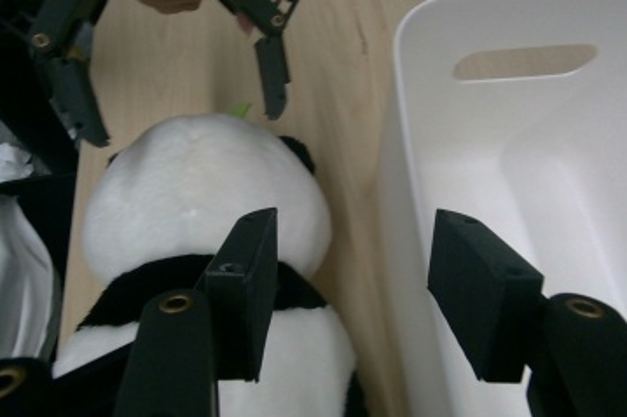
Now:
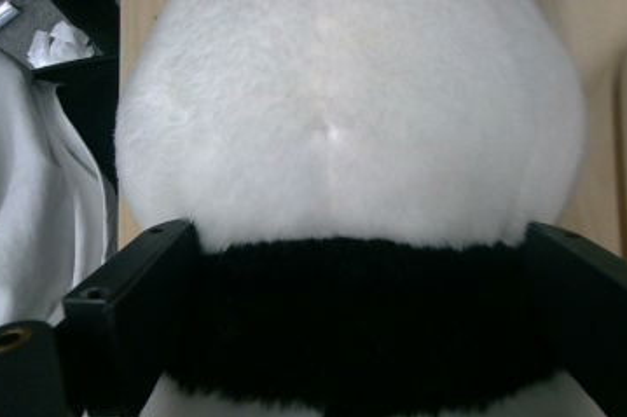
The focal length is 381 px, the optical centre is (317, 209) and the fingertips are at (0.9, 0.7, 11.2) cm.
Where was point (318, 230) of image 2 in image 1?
[183, 251]
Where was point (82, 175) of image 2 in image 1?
[34, 264]
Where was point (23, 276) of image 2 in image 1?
out of view
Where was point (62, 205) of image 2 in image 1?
[14, 286]
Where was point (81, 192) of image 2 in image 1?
[31, 276]
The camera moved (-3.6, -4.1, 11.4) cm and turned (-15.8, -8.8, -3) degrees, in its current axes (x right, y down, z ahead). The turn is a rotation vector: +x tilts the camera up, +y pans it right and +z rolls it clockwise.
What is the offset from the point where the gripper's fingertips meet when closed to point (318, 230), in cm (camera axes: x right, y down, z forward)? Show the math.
Match in image 1: (183, 251)
Lens distortion: small
With the camera's turn undone = (183, 251) rotated by (15.8, 8.8, 3) degrees = (246, 140)
Shift in y = 140 - 230 = -90 px
Pixels from centre = 140 - 209 = -69 px
Depth = (focal length × move down - pixels from centre × move ahead) / shift = (381 × (-4.1) - (-69) × 11.4) / (-90) = (-1562.1 - (-786.6)) / (-90) = -775.5 / (-90) = 8.6 cm
Right of the camera = (x - centre x) × depth / focal length = (318 - 317) × 8.6 / 381 = 0.0 cm
Down from the camera = (y - centre y) × depth / focal length = (230 - 209) × 8.6 / 381 = 0.5 cm
From the fingertips = (right, down, depth) - fingertips = (0.0, 0.5, 8.6) - (0.9, 0.7, 11.2) = (-0.9, -0.2, -2.6) cm
Between the fingers? yes
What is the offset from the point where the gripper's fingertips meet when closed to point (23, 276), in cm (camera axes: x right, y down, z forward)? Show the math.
Match in image 1: out of view, so can't triangulate
Depth by eye ≈ 24.8 cm
Right of the camera ≈ -19.4 cm
Down from the camera ≈ 4.4 cm
From the fingertips = (right, down, depth) - fingertips = (-19.4, 4.4, 24.8) - (0.9, 0.7, 11.2) = (-20.3, 3.7, 13.6) cm
Between the fingers? no
